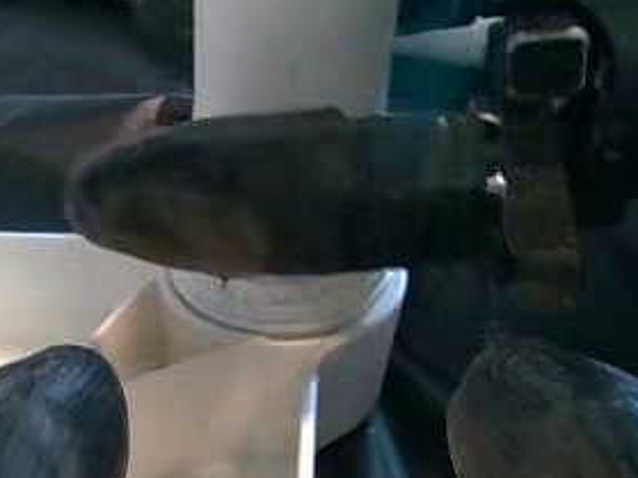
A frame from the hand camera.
> Can you measure point <376, 399> to point <378, 383> in centimetres?
0.8
> Need to know if point <14, 378> is further from the camera than point <60, 273>. True or false?
false
> How much farther from the camera is point <378, 383> than point <529, 186> in centimetres?
7.9
> Tell me the distance from the viewpoint to point <376, 399>. Measure in centimetres.
23.1
> Of point <547, 1> and point <85, 19>, is the latter farther from the camera? True or false?
true
> Say how far point <85, 19> is from point <14, 378>. Measure in centimetres.
35.1
> I need the actual distance from point <547, 1> to point <529, 186>, not the on-screen one. Measure in centimetres.
2.9
